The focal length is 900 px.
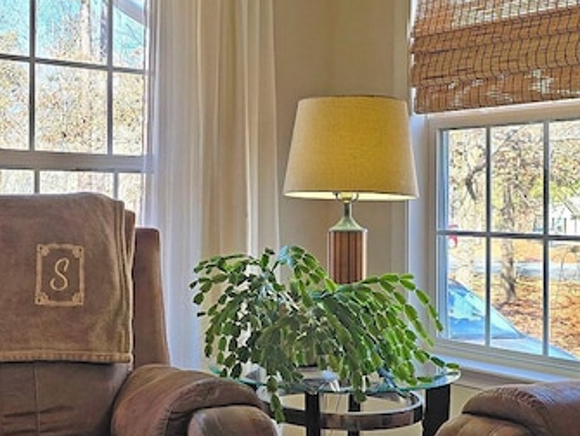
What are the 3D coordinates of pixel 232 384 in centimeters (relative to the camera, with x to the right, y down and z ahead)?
(-12, 34, 185)

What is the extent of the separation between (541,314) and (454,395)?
16.4 inches

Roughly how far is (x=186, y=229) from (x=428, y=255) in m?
0.91

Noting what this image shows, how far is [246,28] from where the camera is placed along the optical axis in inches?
122

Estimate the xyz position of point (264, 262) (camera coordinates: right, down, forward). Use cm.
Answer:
(-6, 10, 209)

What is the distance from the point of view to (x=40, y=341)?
2065mm

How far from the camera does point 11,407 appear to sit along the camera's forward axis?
78.6 inches

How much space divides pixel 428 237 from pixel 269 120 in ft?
2.34

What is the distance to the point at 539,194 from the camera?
9.85 feet

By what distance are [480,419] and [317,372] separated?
43cm

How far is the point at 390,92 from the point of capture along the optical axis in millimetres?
3334

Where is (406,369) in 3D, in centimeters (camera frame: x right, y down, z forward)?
(25, 33, 203)

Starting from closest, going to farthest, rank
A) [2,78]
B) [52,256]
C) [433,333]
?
1. [52,256]
2. [2,78]
3. [433,333]

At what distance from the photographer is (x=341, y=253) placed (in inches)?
95.1

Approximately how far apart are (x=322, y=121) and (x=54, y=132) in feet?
3.34

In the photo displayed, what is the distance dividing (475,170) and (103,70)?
1.33 meters

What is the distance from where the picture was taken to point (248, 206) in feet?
10.2

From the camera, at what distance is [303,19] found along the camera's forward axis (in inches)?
136

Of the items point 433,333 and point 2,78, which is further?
point 433,333

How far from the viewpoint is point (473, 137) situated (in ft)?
10.5

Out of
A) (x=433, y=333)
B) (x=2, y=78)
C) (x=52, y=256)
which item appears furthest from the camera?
(x=433, y=333)

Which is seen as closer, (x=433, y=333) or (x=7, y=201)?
(x=7, y=201)

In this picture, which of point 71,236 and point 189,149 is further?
point 189,149
